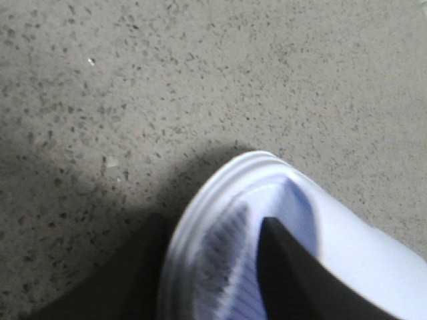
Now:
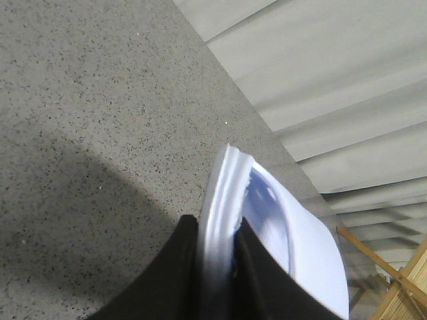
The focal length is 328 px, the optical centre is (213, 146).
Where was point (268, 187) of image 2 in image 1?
moved
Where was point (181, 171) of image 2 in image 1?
[386, 199]
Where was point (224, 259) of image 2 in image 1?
moved
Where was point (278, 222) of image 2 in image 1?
moved
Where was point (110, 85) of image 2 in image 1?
[320, 66]
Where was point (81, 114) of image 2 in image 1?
[283, 112]
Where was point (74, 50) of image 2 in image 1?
[284, 9]
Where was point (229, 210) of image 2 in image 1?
moved
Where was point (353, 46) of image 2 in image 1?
out of view
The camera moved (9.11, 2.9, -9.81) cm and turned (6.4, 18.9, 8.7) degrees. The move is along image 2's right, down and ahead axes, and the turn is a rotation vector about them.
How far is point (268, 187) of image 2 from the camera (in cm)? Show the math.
Match in image 1: it moved, so can't triangulate
Estimated depth ≈ 15.0 cm
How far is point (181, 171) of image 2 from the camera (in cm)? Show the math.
Match in image 1: (386, 199)
Lens distortion: small
With the camera's turn undone = (386, 199) rotated by (-6.4, -18.9, -8.7) degrees = (274, 213)
Disparity in x = 274 - 181 = 93 px
Pixels from centre = 274 - 213 = 61 px
Depth = (focal length × move right - pixels from centre × move ahead) / disparity = (328 × 9.11 - 61 × (-9.81)) / 93 = (2988.08 - (-598.41)) / 93 = 3586.49 / 93 = 38.6 cm
